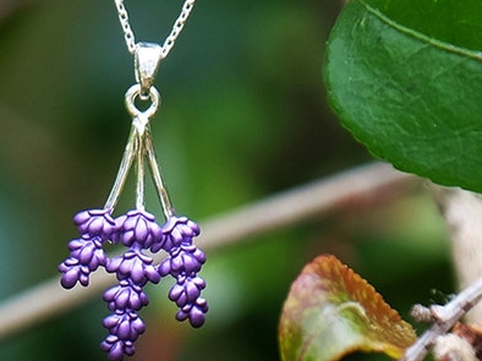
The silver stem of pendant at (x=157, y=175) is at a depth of nineteen centimetres.
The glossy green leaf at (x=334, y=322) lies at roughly sixteen centimetres from the camera.
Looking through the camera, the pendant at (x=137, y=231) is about eighteen centimetres away.
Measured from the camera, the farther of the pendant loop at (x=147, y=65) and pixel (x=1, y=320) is pixel (x=1, y=320).
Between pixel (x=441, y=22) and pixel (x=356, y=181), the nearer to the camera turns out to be pixel (x=441, y=22).
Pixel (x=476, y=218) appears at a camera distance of twenty centimetres.
